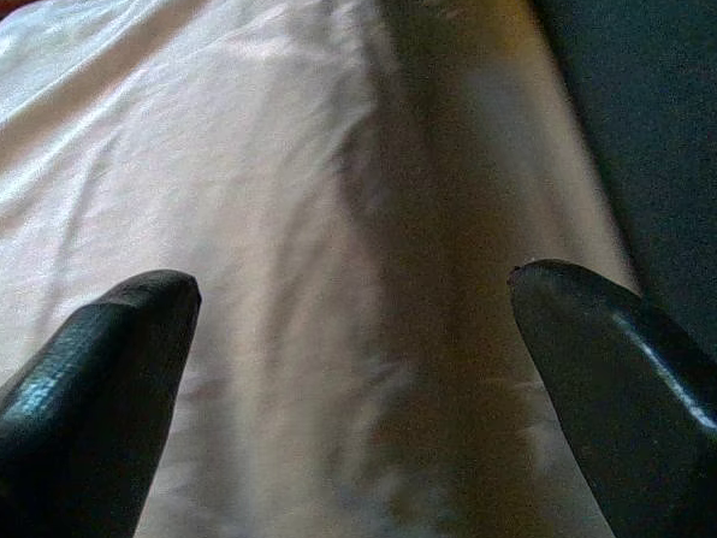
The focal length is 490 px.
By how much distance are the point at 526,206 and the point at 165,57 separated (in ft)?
0.924

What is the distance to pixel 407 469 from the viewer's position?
0.598 ft

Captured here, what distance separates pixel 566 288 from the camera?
0.083m

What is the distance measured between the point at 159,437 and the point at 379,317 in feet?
0.436

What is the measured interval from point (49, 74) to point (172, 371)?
35.7cm

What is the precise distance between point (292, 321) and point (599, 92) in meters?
0.281

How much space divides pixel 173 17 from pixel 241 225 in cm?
20.7

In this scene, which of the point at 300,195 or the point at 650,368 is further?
the point at 300,195

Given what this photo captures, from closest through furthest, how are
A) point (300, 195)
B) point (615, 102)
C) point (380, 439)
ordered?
point (380, 439) < point (300, 195) < point (615, 102)

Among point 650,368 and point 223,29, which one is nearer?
point 650,368

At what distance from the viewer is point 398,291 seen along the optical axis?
0.223m

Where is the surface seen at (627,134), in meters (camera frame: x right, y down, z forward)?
(0.169, -0.085, 0.302)

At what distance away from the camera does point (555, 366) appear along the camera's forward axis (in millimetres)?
89

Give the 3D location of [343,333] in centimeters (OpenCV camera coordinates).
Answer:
(-0.6, 2.7, 19.9)

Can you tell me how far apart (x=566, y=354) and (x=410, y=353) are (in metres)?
0.131

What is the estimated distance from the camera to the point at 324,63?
28.0cm

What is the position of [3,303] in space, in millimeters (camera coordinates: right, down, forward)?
(-178, 18, 244)

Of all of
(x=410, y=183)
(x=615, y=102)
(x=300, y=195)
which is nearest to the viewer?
(x=300, y=195)

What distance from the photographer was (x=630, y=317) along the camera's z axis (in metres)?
0.069

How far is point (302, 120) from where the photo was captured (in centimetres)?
25.7

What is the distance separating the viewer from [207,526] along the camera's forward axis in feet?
0.521

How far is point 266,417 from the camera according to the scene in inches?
7.02
